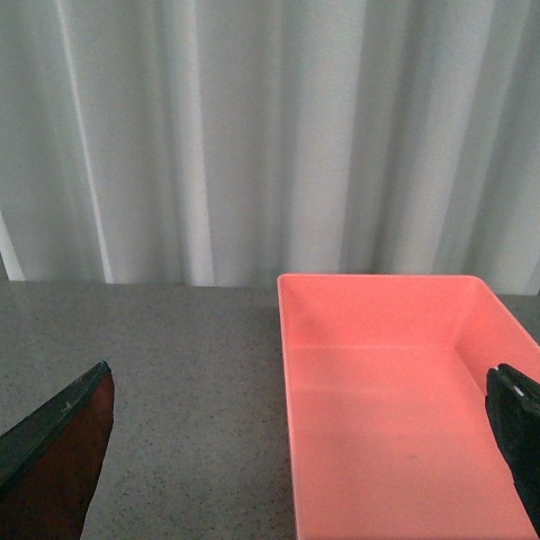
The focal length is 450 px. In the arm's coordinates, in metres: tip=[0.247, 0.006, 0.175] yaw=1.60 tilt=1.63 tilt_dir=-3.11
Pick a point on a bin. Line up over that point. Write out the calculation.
Bin: pixel (390, 395)
Where the gripper would land: below the image
Error right in the image: about 0.139 m
Error up in the image: about 0.313 m
Image right, in the arm's axes = (cos(yaw), sin(yaw)) = (cos(1.60), sin(1.60)) = (-0.029, 1.000)
Image up, in the arm's axes = (-sin(yaw), cos(yaw)) = (-1.000, -0.029)
Move = error right * image right + error up * image up = 0.139 * (-0.029, 1.000) + 0.313 * (-1.000, -0.029) = (-0.317, 0.130) m
Target = tip + move = (0.247, 0.006) + (-0.317, 0.130) = (-0.070, 0.136) m
Distance to move = sqrt((-0.317)^2 + 0.130^2) = 0.343 m
Lined up before the move (within 0.02 m)? 0.343 >= 0.02, so no
